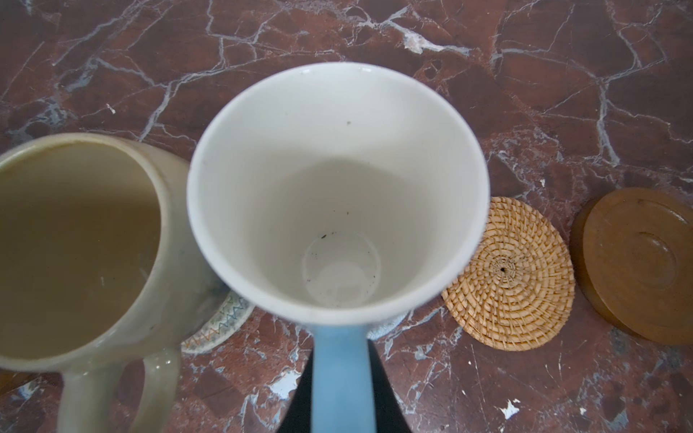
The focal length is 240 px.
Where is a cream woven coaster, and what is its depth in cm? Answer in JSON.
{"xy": [509, 300], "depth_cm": 18.0}
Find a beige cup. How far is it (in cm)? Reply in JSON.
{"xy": [112, 286], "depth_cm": 14.3}
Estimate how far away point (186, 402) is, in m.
0.165
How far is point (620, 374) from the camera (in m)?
0.176
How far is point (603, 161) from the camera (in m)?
0.212
